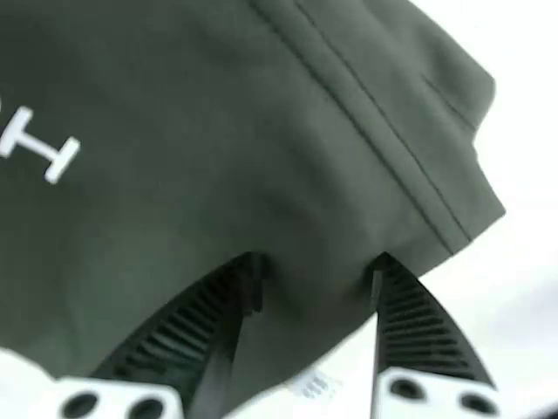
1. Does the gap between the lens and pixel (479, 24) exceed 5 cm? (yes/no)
Yes
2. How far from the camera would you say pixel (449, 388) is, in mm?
73 mm
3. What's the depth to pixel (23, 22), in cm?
9.4 cm
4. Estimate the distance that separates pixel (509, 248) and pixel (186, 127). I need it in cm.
13.3 cm
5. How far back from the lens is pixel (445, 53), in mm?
108 mm
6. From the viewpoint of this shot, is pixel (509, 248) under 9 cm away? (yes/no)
No
